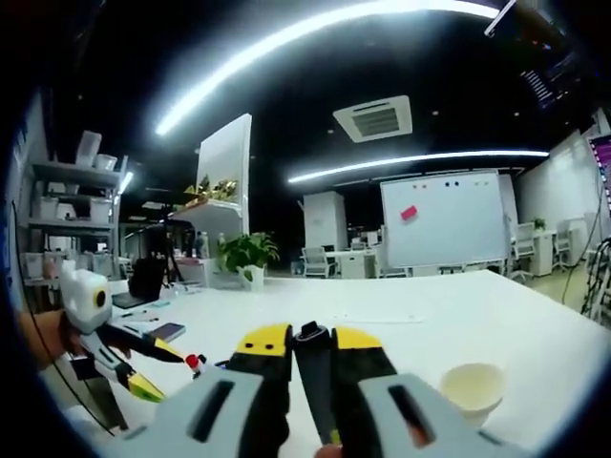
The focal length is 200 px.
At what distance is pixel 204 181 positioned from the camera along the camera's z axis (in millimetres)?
1176

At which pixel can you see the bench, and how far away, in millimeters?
[448,316], 437 millimeters

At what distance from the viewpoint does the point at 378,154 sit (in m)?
3.684

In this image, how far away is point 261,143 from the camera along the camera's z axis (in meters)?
3.094

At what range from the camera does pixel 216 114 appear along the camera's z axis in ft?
7.170

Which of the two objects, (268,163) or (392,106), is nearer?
(392,106)

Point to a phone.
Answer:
(168, 331)

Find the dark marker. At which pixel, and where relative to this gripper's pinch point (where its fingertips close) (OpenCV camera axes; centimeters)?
(313, 374), offset (-1.2, 3.2, -3.0)

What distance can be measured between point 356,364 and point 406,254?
131.4 cm

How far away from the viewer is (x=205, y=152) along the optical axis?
1.704 metres

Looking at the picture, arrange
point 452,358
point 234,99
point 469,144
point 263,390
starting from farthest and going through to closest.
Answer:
point 469,144 > point 234,99 > point 452,358 > point 263,390

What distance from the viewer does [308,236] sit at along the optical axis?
587.2 cm

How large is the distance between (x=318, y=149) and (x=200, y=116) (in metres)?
2.107

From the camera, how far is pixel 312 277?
363.8 centimetres

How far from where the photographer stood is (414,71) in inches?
58.80

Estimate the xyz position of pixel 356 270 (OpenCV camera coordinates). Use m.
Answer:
(0.685, 0.670, 3.196)

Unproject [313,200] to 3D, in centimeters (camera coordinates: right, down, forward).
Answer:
(-2.9, -83.8, 585.4)

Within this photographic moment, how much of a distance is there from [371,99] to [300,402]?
2565mm

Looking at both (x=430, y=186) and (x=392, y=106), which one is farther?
(x=392, y=106)

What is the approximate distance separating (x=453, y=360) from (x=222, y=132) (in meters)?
2.098
